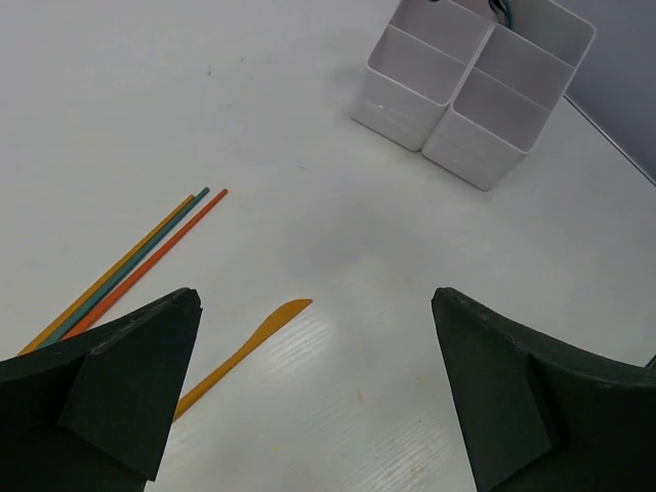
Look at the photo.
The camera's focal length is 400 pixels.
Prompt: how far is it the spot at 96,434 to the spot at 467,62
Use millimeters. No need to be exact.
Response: Roughly 450 mm

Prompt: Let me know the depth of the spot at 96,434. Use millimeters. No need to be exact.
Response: Roughly 84 mm

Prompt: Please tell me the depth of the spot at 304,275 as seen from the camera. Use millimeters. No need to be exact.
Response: Roughly 352 mm

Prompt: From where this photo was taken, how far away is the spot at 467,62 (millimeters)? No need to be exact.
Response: Roughly 415 mm

